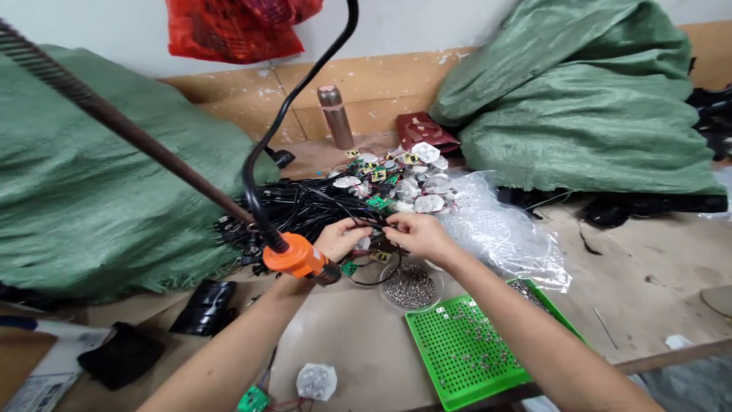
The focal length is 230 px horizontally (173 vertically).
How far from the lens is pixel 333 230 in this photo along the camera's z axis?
0.403m

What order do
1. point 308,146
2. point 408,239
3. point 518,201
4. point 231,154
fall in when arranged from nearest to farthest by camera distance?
1. point 408,239
2. point 231,154
3. point 518,201
4. point 308,146

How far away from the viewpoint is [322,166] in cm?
77.5

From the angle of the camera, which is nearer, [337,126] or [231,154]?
[231,154]

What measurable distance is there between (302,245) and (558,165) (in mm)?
531

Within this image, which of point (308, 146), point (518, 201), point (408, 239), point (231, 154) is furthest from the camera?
point (308, 146)

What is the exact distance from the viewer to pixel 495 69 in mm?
459

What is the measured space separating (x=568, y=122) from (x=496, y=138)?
13.8 cm

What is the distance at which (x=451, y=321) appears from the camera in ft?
1.426

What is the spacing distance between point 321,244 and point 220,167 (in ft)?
1.047

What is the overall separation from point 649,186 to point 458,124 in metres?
0.458

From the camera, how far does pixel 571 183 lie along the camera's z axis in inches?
17.92

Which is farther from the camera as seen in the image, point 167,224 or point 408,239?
point 167,224

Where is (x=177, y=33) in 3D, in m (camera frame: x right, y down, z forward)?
(-0.352, -0.429, 0.406)

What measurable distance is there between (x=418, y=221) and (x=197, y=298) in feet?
1.604

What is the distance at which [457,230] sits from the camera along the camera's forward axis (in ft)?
1.487

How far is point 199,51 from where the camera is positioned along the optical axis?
444mm

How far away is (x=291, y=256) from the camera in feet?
0.602

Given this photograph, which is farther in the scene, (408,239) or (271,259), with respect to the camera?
(408,239)

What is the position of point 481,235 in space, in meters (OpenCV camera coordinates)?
(0.221, 0.072, 0.441)

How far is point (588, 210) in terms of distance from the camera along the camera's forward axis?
51.4 cm

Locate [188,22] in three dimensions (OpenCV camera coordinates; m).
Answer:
(-0.328, -0.449, 0.396)

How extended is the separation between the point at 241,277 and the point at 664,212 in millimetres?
982
